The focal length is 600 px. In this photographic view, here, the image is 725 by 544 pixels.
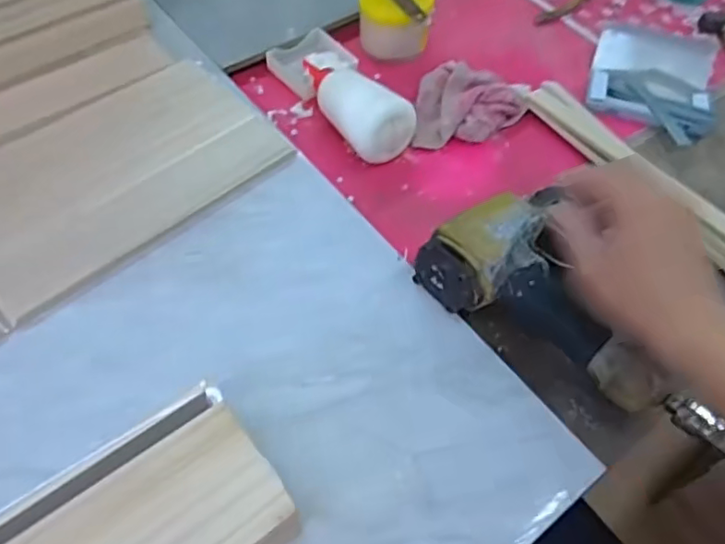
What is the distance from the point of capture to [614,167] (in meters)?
0.38

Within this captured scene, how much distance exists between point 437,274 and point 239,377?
16.5 centimetres

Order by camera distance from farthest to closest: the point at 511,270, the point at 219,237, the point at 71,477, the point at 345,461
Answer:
1. the point at 219,237
2. the point at 511,270
3. the point at 345,461
4. the point at 71,477

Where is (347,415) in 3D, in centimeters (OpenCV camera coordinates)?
(-1.1, 10.1, 41.9)

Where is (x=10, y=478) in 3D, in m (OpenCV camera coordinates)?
(-0.227, 0.133, 0.385)

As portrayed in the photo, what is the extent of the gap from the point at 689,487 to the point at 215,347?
0.51 metres

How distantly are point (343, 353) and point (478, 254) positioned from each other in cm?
12.4

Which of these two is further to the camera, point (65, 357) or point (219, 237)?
point (219, 237)

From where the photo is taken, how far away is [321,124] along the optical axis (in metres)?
0.61

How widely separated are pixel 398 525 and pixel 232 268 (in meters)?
0.23

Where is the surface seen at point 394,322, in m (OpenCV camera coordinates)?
(0.024, 0.039, 0.458)

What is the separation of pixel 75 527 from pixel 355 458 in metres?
0.17

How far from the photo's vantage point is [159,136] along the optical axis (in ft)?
1.84

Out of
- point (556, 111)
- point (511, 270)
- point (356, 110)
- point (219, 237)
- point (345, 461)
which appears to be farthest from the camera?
point (556, 111)

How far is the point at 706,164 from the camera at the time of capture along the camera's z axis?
0.59 metres

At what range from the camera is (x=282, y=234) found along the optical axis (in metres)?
0.50

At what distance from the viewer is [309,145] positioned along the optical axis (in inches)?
23.32

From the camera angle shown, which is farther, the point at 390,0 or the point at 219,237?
the point at 390,0

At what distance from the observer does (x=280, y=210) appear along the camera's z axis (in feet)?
1.69

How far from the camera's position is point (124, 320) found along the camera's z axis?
1.464ft

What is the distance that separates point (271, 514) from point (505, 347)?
0.755 feet

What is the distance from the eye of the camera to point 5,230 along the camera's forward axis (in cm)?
48.5

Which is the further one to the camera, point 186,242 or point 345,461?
point 186,242
